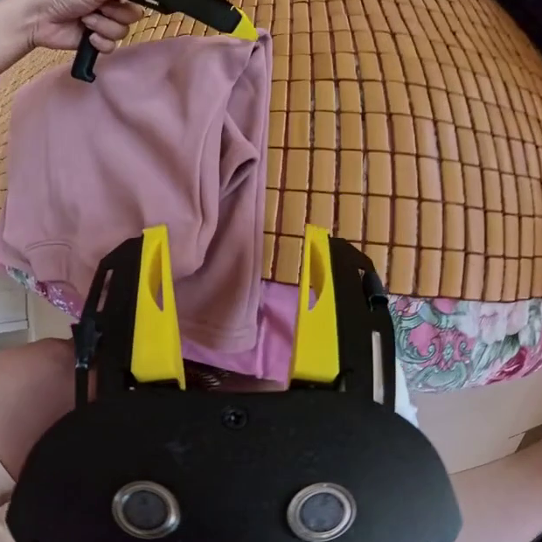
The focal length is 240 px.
How far does the camera sit from pixel (x=366, y=307)? Answer in a sentence. -> The image puts pixel (x=366, y=307) at a depth of 83 mm.
depth of pixel (x=269, y=170)
Answer in a sentence. -> Pixel (x=269, y=170) is at a depth of 207 mm.
Under 300 mm from the camera, pixel (x=379, y=193)? Return a boolean. -> True
What's the camera's distance to pixel (x=406, y=86)? Answer in a sentence. -> Pixel (x=406, y=86) appears at a camera distance of 180 mm.
What's the camera depth reading for pixel (x=358, y=129)? Answer in a sentence. -> Pixel (x=358, y=129) sits 190 mm from the camera.
Need depth of pixel (x=288, y=162) from the camera. Answer in a sentence. -> Pixel (x=288, y=162) is at a depth of 204 mm.
How far would I have to move to get from pixel (x=379, y=193) to pixel (x=269, y=170) in a straight line? Answer in a sentence. -> Pixel (x=379, y=193) and pixel (x=269, y=170) sit about 99 mm from each other.
